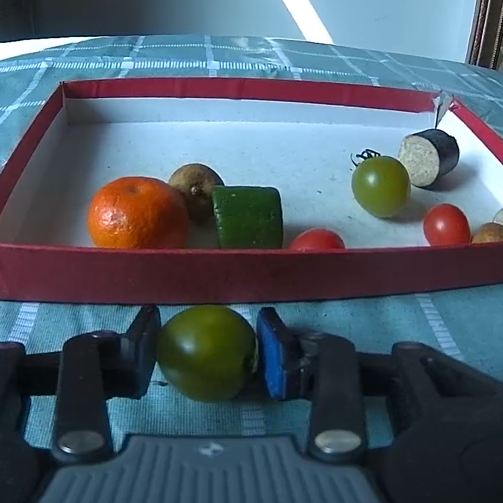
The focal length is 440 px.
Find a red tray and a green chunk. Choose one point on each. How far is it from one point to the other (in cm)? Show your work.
Red tray: at (282, 276), depth ≈ 16.9 cm
Green chunk: at (247, 217), depth ≈ 18.8 cm
Offset in the image plane ≈ 2.6 cm
Depth offset = 18.8 − 16.9 = 1.9 cm
Straight-line distance = √(offset in the image plane² + depth offset²) = √(2.6² + 1.9²) = 3.2 cm
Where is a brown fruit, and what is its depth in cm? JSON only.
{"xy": [196, 191], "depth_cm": 20.9}
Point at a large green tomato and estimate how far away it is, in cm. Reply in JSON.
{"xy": [205, 353], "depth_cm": 12.5}
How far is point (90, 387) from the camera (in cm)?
7.7
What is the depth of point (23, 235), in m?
0.210
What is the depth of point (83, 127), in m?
0.313
